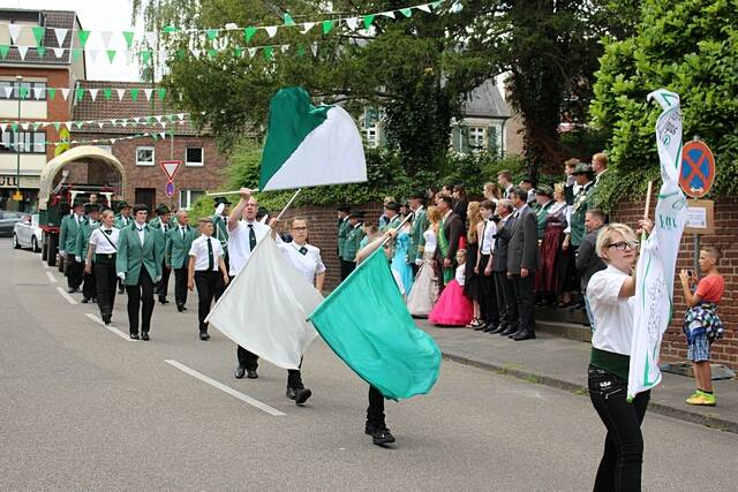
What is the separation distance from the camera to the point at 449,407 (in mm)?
10117

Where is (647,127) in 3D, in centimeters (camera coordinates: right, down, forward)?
(353, -151, 1292)

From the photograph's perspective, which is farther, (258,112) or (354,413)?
(258,112)

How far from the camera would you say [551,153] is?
79.8 feet

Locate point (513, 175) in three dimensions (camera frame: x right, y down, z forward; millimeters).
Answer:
(3502, -1702, 24656)

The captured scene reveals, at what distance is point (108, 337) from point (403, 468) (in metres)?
9.13

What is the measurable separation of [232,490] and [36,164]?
210 ft

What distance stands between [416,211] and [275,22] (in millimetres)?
6521

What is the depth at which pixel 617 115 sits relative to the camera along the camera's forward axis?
1384 cm

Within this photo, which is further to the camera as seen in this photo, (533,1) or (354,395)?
(533,1)

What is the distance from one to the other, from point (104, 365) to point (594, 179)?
743 cm

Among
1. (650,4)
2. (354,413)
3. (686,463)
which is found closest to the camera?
(686,463)

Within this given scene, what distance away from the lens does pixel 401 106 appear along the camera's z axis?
2588cm

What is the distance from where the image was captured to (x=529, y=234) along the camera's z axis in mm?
15383

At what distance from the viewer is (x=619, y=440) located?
5645mm

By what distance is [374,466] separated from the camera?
7.38 meters

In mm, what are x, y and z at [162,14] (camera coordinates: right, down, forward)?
(-6837, -7656, 33656)

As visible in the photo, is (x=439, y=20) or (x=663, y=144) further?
(x=439, y=20)

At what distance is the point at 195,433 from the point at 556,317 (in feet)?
30.9

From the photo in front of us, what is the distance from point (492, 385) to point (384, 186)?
13771 mm

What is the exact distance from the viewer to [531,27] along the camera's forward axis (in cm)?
2083

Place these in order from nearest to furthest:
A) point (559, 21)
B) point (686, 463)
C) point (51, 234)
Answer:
1. point (686, 463)
2. point (559, 21)
3. point (51, 234)

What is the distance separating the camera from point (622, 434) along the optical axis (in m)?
5.64
